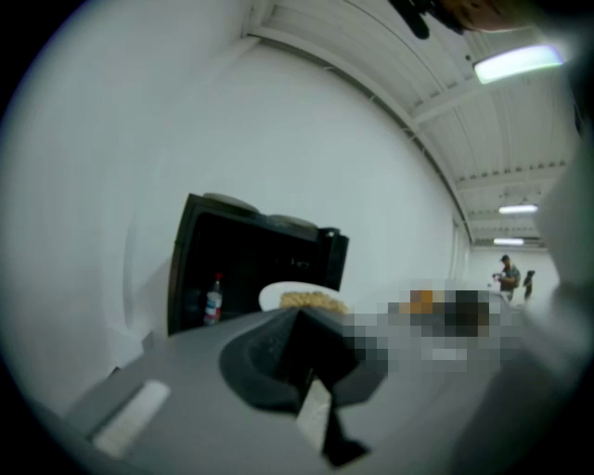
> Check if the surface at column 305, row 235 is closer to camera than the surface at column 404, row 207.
Yes
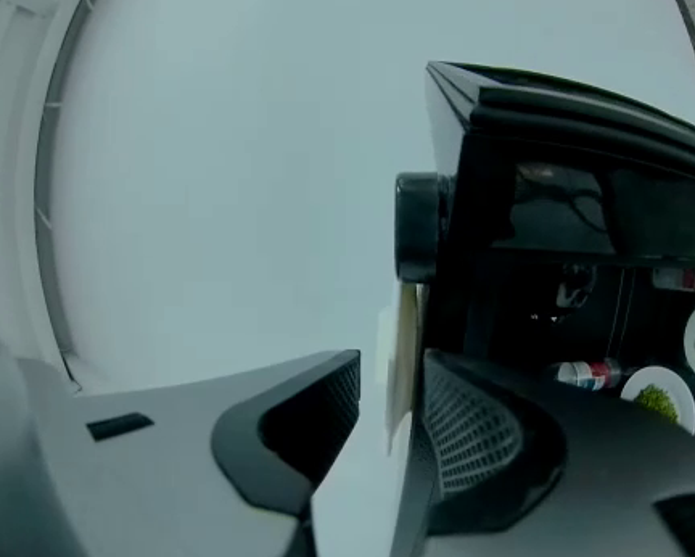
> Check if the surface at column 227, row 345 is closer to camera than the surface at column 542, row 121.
No
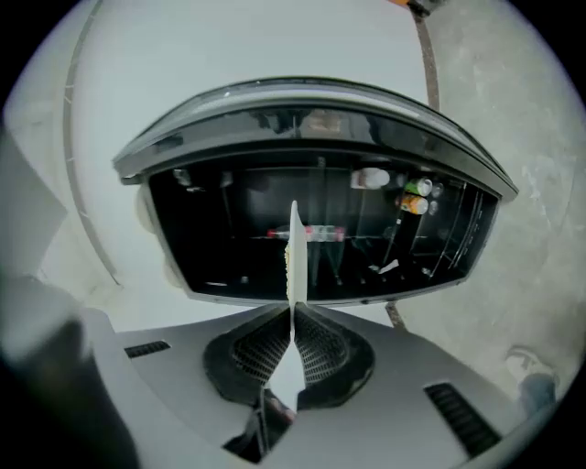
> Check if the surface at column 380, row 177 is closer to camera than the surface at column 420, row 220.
Yes
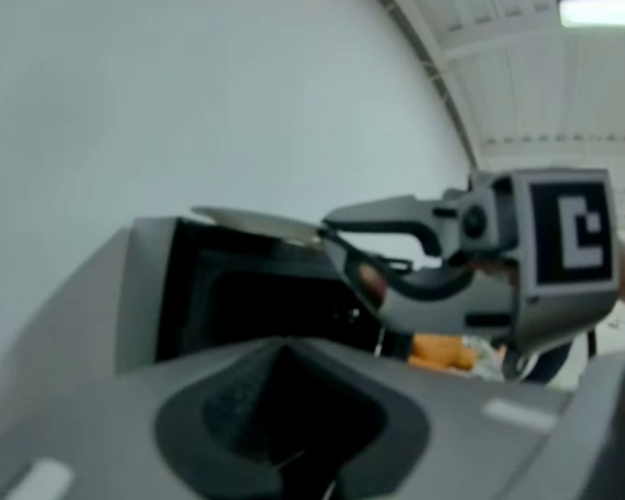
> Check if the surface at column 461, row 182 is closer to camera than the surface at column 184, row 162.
No
